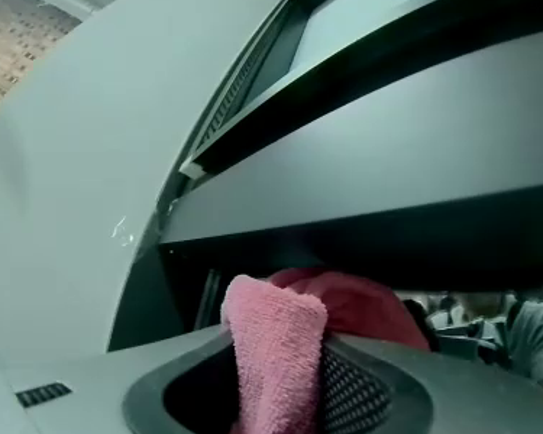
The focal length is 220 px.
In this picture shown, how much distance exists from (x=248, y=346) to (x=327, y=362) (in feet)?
0.104

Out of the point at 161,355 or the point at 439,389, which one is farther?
the point at 161,355

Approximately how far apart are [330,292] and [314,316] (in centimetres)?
1.6

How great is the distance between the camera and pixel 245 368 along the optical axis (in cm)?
7.7

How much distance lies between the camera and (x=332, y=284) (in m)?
0.094

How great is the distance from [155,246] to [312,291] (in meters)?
0.229

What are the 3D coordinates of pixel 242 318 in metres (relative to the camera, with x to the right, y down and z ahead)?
(-0.012, 0.041, 0.084)

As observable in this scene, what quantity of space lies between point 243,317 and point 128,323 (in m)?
0.228

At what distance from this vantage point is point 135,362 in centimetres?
5.5

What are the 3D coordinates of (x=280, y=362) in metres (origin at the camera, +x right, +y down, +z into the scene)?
(0.003, 0.054, 0.073)

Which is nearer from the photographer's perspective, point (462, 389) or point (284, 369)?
point (462, 389)

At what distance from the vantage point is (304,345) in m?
0.075

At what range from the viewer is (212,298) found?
10.95 inches

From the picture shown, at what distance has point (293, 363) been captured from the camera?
73 millimetres

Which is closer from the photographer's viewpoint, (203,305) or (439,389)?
(439,389)

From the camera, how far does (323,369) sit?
7.6 centimetres

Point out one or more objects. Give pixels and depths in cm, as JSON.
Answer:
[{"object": "pink cloth", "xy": [268, 417], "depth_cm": 6.8}]

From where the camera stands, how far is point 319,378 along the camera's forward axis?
2.97 inches
